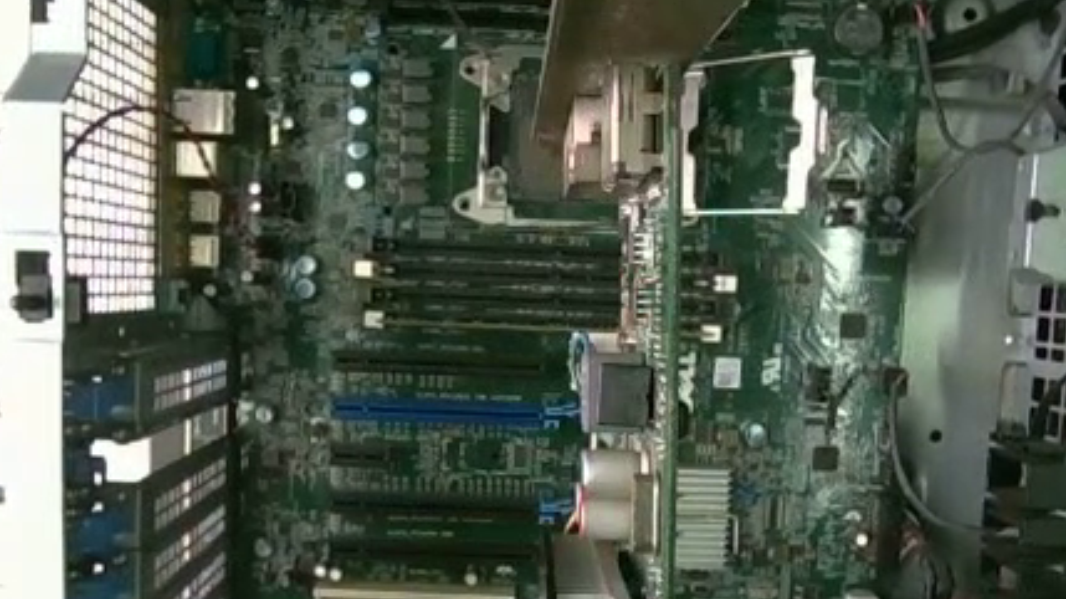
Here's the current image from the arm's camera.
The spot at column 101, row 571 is 5.1 in above the tabletop.
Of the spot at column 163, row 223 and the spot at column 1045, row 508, the spot at column 163, row 223 is lower.
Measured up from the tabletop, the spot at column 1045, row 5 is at 0.0 in.
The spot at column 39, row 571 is 6.5 in above the tabletop.
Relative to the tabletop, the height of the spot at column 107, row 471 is 5.1 in.
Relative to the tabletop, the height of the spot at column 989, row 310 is 0.0 in.
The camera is 17.0 in above the tabletop.
